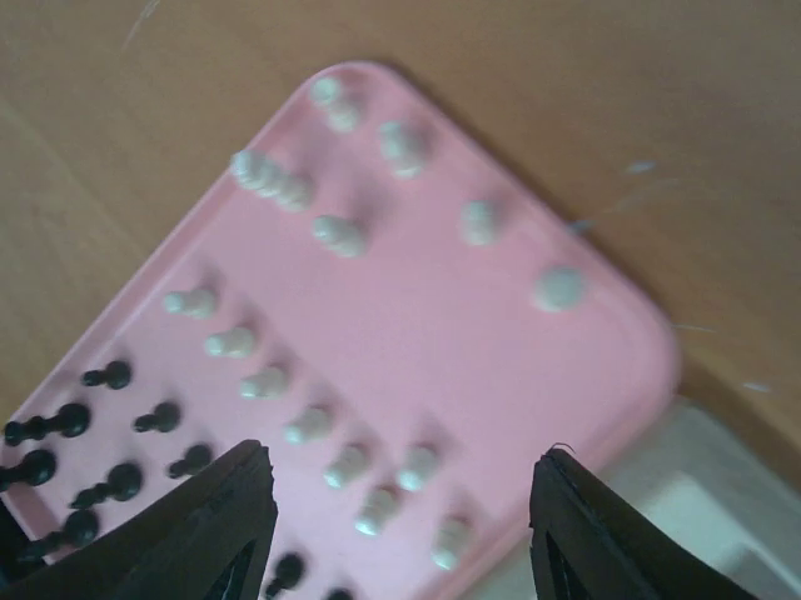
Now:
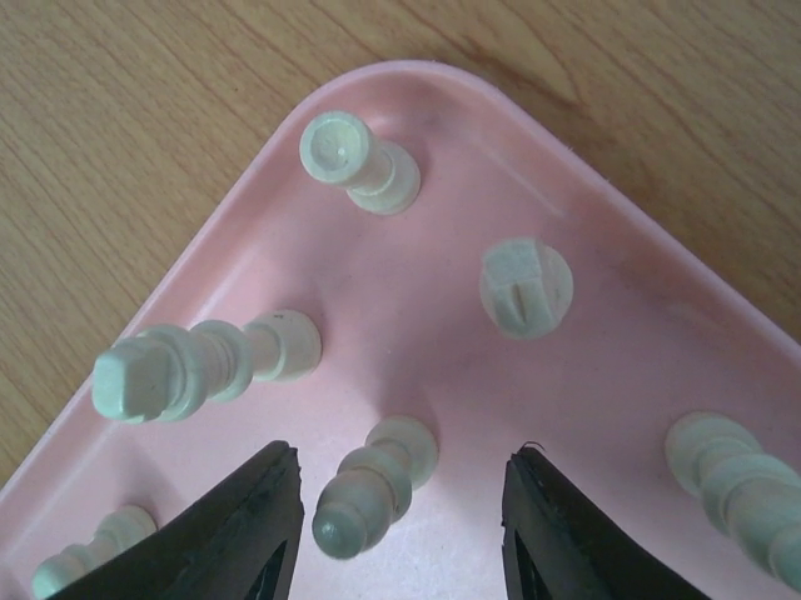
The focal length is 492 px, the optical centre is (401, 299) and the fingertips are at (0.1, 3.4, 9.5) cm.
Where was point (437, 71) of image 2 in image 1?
[368, 66]
